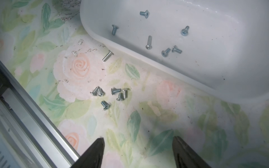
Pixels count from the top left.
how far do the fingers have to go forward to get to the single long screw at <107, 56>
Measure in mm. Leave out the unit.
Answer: 125
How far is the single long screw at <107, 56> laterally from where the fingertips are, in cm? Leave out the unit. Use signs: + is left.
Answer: +5.4
